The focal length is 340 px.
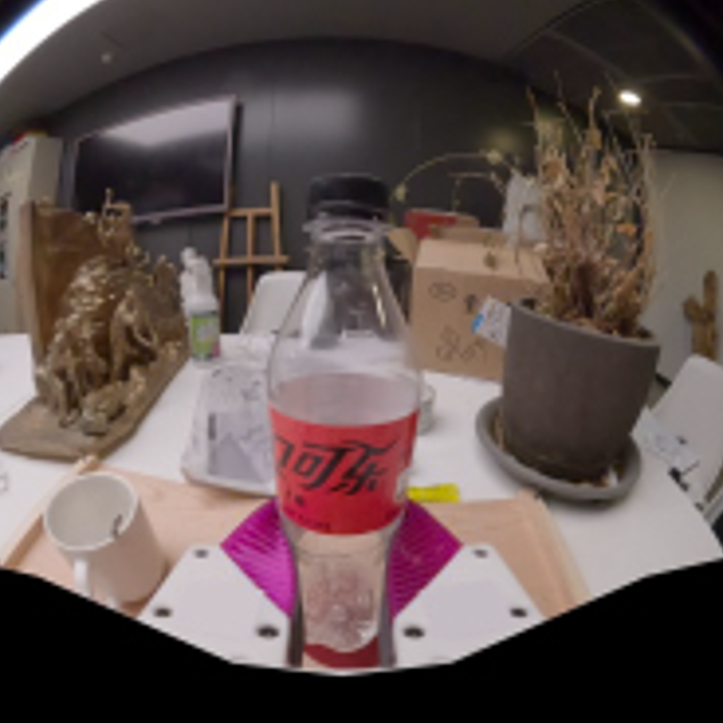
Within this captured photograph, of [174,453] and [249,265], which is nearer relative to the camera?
[174,453]

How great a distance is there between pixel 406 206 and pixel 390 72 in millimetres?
1091

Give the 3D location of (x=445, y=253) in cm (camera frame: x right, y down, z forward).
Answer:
(17.3, -21.9, 66.2)

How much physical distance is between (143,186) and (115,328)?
2.168 metres

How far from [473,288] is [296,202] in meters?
1.846

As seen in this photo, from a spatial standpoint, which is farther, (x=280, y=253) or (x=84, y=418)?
(x=280, y=253)

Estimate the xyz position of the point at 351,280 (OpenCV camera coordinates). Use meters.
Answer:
(-0.003, -0.024, 0.099)

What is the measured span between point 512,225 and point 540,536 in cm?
197.5

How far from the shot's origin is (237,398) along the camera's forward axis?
53.2 centimetres

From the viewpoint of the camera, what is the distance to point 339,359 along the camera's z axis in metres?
0.094

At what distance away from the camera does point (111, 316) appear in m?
0.475

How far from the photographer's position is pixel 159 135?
172.5 cm

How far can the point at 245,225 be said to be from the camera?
212.1cm

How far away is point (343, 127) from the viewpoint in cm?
193.6

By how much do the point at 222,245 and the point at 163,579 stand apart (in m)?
2.290

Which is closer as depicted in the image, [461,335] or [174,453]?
[174,453]

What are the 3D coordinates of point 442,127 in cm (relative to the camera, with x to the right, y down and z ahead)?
(59.4, -165.4, 196.7)

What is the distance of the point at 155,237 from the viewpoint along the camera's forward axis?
2061 millimetres

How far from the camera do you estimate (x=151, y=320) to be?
1.868 ft

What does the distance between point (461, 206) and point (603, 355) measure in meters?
2.228

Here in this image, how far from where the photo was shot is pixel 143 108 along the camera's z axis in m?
1.658

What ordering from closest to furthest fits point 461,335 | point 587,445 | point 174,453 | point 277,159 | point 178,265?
point 587,445 < point 174,453 < point 461,335 < point 277,159 < point 178,265

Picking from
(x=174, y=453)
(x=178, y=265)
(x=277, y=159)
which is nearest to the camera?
(x=174, y=453)
